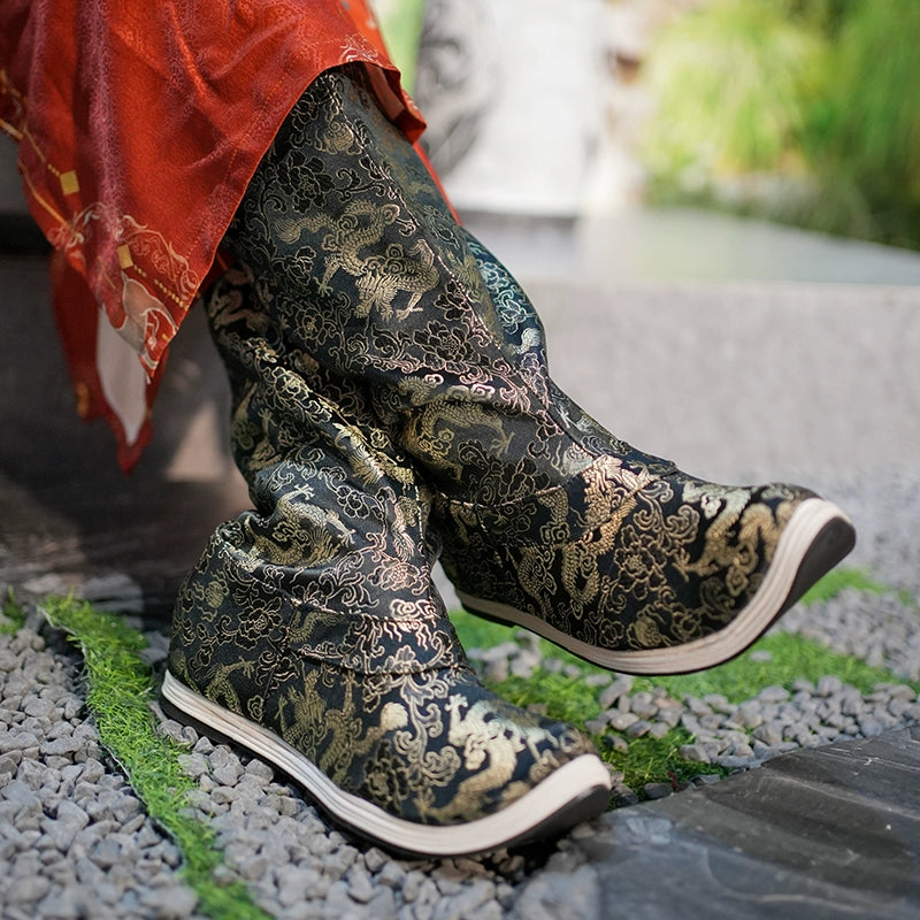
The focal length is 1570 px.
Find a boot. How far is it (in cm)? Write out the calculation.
Pixel: (508, 413)
Endpoints: (265, 165), (738, 652)
Apparent span = sqrt((738 - 265)^2 + (652 - 165)^2) = 679 px
True span ≈ 41.1 cm
Distance from the camera = focal length * true span / apparent span = 1570 * 41.1 / 679 = 95.0 cm
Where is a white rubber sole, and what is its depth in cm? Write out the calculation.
Pixel: (400, 834)
Endpoints: (166, 699), (593, 817)
Apparent span = sqrt((593 - 166)^2 + (817 - 699)^2) = 443 px
True span ≈ 24.3 cm
Distance from the camera = focal length * true span / apparent span = 1570 * 24.3 / 443 = 86.1 cm
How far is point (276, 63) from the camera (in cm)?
94.0
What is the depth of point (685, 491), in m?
0.93
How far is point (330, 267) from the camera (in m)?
0.95
